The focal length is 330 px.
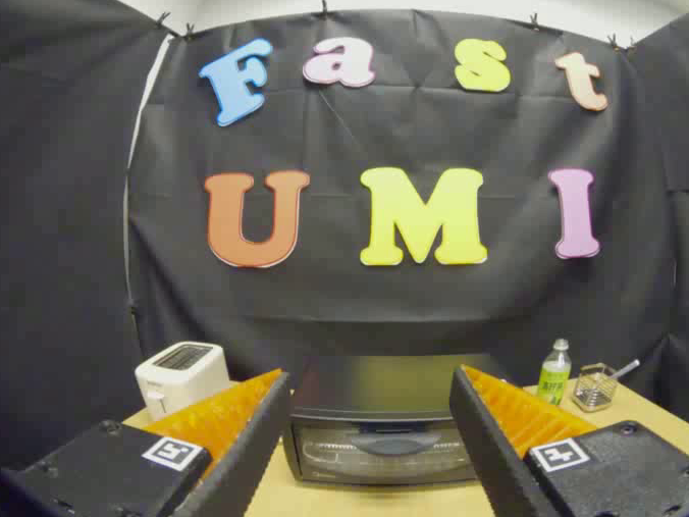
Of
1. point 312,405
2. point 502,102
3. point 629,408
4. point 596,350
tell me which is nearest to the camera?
point 312,405

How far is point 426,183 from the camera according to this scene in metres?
0.915

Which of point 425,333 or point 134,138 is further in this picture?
point 134,138

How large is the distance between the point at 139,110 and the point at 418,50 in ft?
3.540

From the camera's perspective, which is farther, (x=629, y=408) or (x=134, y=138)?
(x=134, y=138)

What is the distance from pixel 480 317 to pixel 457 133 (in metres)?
0.638

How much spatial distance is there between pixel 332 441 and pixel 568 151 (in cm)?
112.4

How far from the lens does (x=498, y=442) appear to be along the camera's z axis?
7.7 cm

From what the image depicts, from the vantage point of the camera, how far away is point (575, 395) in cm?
57.8

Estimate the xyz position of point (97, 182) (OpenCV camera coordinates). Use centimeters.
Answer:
(-80.0, -26.5, 82.4)

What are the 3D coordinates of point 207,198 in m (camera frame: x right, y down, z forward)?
(-0.432, -0.210, 0.970)

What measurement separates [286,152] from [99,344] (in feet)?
2.981

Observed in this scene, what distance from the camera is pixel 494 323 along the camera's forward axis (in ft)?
2.744

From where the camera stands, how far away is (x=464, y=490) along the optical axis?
0.370 metres

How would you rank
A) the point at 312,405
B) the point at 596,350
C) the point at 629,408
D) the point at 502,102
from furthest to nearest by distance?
1. the point at 502,102
2. the point at 596,350
3. the point at 629,408
4. the point at 312,405

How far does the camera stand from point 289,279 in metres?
0.905

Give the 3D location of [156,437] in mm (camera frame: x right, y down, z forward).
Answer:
(-55, 59, 70)

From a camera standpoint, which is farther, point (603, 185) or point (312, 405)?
point (603, 185)

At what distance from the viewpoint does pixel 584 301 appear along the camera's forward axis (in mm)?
816

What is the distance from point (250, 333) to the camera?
89.7 cm

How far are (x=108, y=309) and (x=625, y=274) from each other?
5.432 ft

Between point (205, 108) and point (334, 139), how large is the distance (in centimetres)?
51.3

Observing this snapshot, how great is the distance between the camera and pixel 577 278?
82.1 cm
